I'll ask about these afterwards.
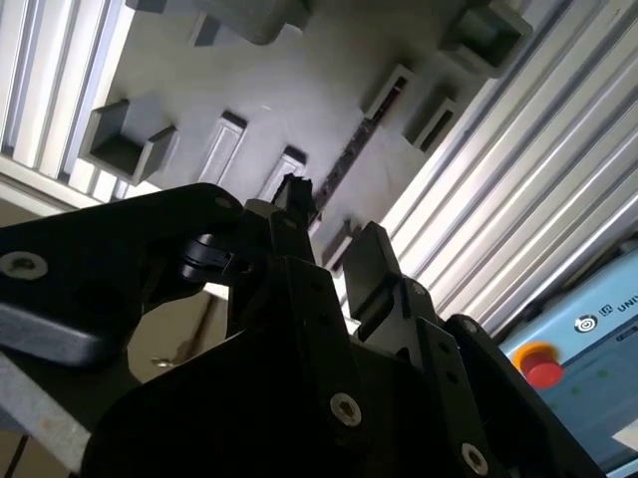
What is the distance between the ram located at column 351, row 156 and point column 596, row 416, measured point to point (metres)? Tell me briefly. Roughly 0.334 m.
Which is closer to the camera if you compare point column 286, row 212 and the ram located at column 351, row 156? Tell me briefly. Going with point column 286, row 212.
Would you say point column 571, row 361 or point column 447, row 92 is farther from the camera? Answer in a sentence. That's point column 571, row 361.
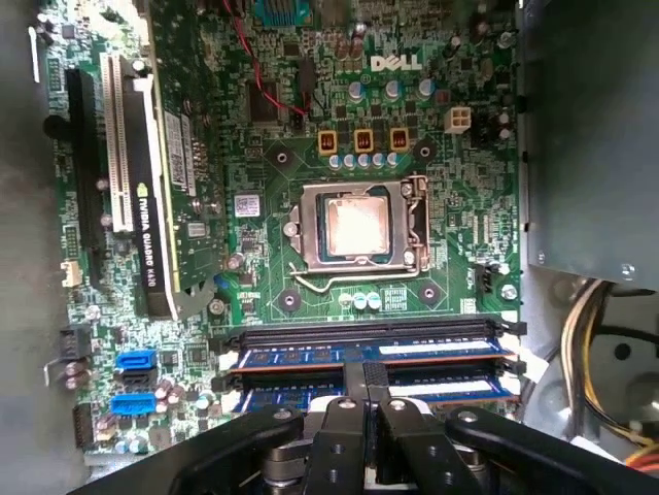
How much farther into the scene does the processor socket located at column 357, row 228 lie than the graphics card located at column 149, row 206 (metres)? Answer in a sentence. My estimate is 0.067 m.
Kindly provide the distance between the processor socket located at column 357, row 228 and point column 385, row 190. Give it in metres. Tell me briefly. Close to 0.024 m.
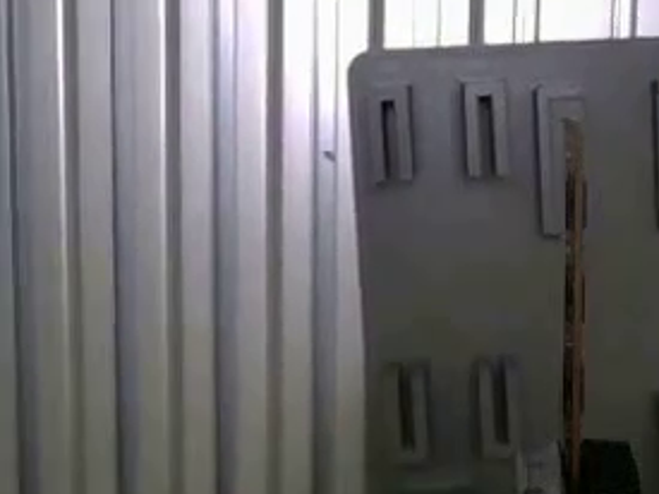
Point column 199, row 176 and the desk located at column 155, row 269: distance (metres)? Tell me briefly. roughly 0.042 m
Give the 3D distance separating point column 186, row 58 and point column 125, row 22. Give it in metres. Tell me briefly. Best guess: 0.028 m.
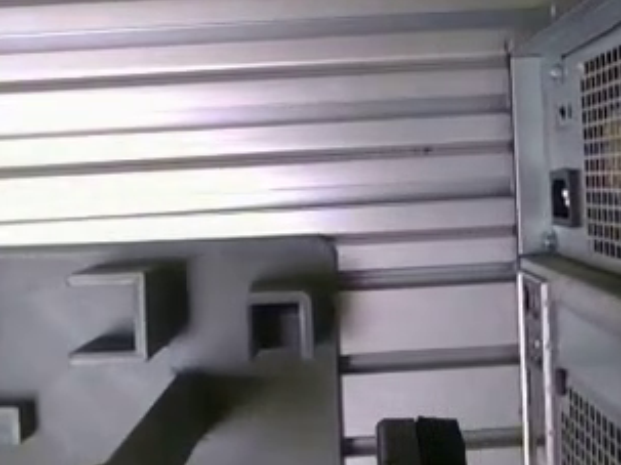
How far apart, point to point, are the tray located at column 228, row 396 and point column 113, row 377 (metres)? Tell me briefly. 0.053 m
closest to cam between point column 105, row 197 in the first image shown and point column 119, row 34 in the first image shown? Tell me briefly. point column 119, row 34 in the first image shown
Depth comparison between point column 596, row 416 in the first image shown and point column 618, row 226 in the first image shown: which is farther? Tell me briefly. Farther: point column 596, row 416 in the first image shown
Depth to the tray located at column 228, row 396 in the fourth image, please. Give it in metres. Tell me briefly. Around 0.381 m.
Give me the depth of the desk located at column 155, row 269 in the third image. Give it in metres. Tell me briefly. 0.396 m.
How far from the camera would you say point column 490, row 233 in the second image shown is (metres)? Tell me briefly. Roughly 0.217 m.
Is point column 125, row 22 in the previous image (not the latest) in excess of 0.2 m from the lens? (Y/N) Y
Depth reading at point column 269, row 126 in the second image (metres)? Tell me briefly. Roughly 0.211 m from the viewpoint.
